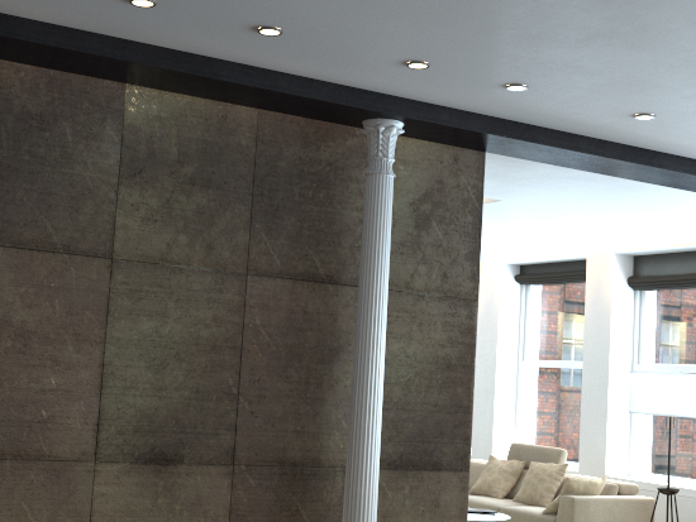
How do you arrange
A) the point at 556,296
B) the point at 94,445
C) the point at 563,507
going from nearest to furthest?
the point at 94,445
the point at 563,507
the point at 556,296

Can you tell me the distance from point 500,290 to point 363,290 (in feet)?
25.3

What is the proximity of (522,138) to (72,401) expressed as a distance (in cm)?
288

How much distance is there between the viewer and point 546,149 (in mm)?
6615

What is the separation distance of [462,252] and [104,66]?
8.08ft

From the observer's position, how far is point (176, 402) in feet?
18.7

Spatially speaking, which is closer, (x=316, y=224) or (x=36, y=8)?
(x=36, y=8)

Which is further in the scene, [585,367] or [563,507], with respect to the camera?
[585,367]

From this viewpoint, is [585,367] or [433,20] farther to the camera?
[585,367]

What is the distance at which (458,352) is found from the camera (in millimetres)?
6627

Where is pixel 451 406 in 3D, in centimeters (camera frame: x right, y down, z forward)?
(60, 85, 658)

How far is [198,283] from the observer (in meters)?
5.78

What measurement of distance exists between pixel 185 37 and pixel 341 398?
2.20 m

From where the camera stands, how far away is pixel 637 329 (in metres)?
12.0

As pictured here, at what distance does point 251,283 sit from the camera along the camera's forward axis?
19.5ft

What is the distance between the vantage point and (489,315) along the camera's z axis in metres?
13.6

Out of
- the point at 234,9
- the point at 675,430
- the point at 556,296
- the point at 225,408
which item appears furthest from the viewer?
the point at 556,296

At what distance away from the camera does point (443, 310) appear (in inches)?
259

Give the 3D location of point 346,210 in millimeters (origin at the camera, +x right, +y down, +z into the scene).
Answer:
(-12, -283, 6279)

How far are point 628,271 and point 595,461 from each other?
2.04 metres

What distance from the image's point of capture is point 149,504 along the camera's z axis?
5579 mm

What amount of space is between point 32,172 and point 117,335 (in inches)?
35.6

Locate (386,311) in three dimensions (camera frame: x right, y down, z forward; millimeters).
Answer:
(205, 272, 6045)
